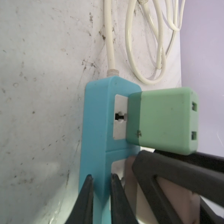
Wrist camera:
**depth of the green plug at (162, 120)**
0.091 metres

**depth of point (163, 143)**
0.090 metres

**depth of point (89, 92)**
0.106 metres

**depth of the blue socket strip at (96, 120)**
0.099 metres

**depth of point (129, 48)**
0.148 metres

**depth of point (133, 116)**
0.105 metres

